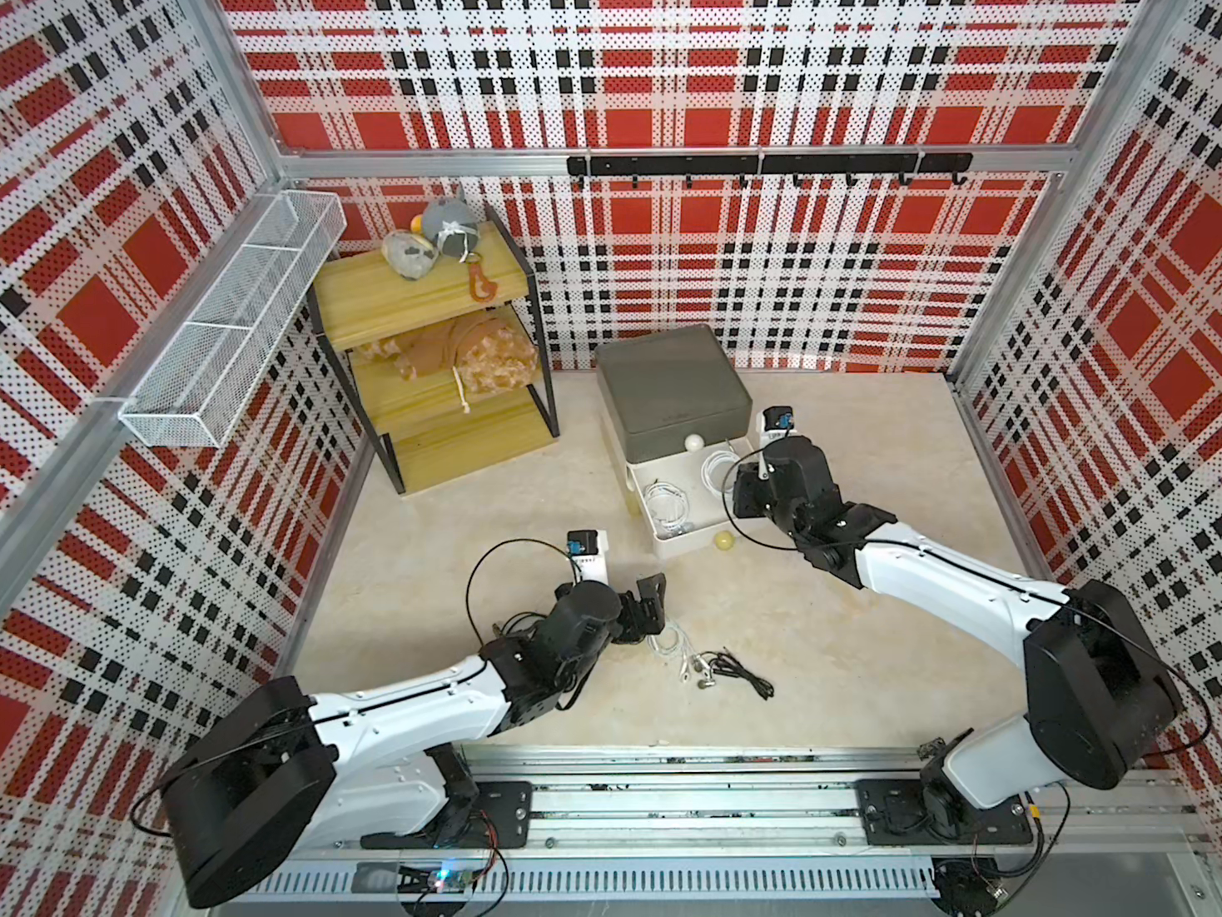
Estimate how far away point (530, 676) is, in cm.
62.1
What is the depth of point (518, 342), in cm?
92.4
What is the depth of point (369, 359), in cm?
100.1
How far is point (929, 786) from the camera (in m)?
0.667
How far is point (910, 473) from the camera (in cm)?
109.8
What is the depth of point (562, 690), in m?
0.631
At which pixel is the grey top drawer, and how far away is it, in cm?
(668, 390), 92.3 cm
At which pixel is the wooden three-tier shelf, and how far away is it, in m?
(447, 361), 0.923 m
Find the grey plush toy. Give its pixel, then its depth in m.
(451, 223), 0.876 m
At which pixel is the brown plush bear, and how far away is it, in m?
(490, 351), 0.901 m
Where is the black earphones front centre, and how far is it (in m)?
(722, 664), 0.868 m
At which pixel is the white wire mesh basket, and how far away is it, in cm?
(194, 396), 69.5 cm
